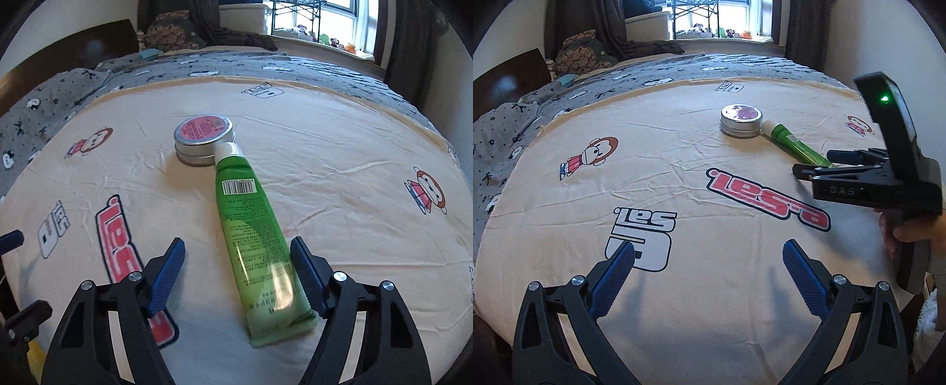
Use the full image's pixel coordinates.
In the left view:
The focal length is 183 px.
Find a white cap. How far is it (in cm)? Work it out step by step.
Location: (228, 150)
Opposite edges: (214, 154), (239, 147)
Size in pixels = √((239 - 214)² + (154 - 147)²) = 26 px
True size ≈ 2.4 cm
Distance = focal length · true size / size in pixels = 183 · 2.4 / 26 = 16.9 cm
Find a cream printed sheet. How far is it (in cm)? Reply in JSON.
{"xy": [340, 166], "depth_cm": 18.2}
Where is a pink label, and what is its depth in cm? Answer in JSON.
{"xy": [203, 128], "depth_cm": 18.5}
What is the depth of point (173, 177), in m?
0.177
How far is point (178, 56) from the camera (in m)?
0.865
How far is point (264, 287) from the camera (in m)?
0.104
